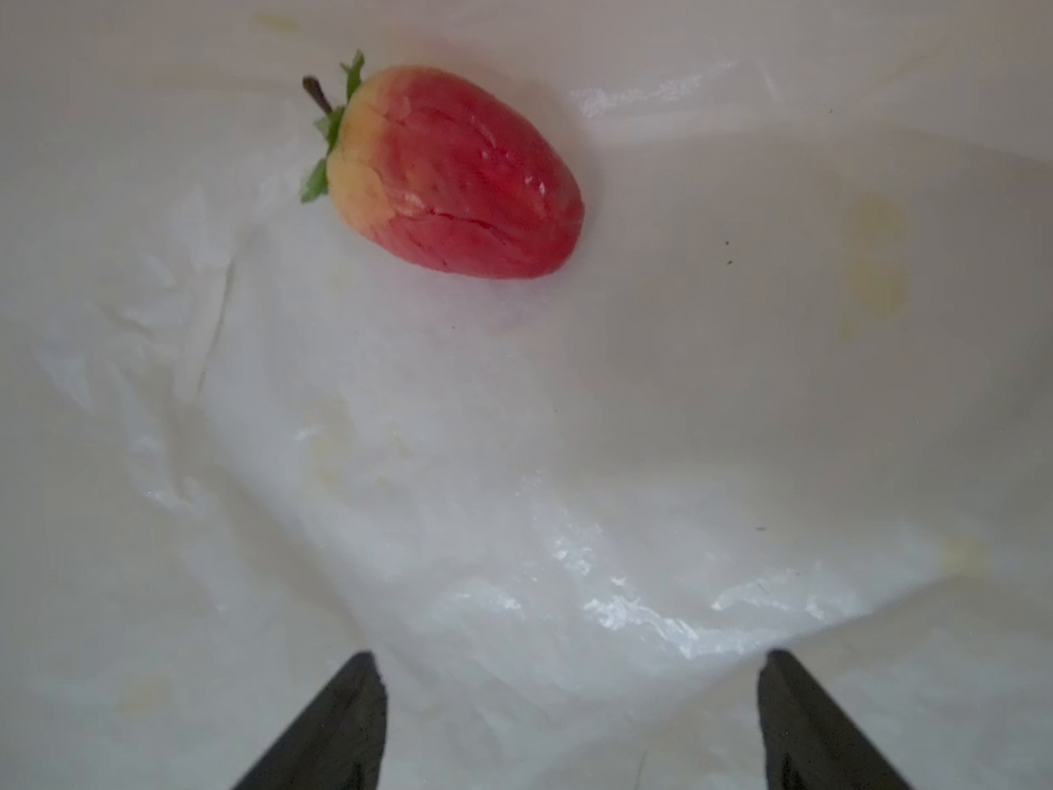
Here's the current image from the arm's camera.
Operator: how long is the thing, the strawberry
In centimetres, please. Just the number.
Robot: 7.6
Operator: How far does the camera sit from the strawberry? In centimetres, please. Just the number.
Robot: 14.8
